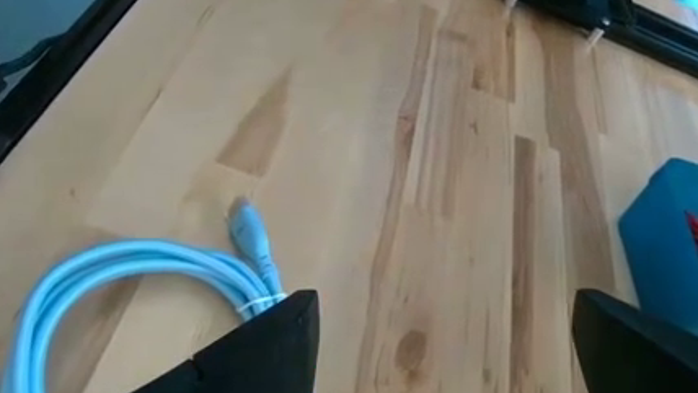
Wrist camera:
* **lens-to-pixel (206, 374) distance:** 7.1 centimetres
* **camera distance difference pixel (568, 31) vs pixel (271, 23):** 13.4 centimetres
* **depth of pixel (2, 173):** 30.6 centimetres
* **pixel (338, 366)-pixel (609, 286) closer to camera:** Pixel (338, 366)
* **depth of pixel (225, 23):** 42.5 centimetres
